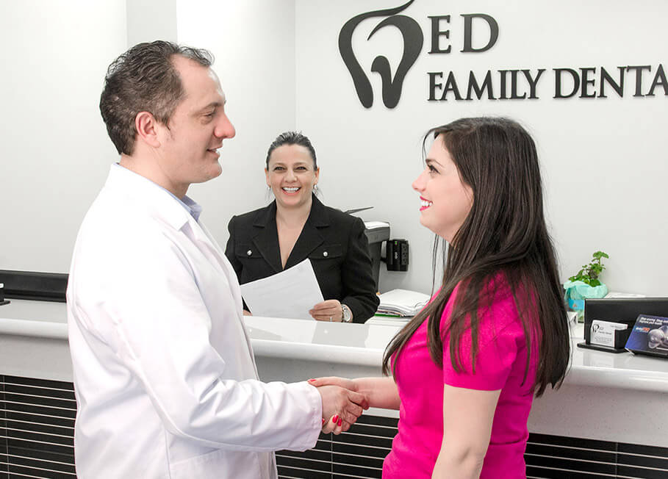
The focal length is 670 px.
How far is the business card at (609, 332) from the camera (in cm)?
174.7
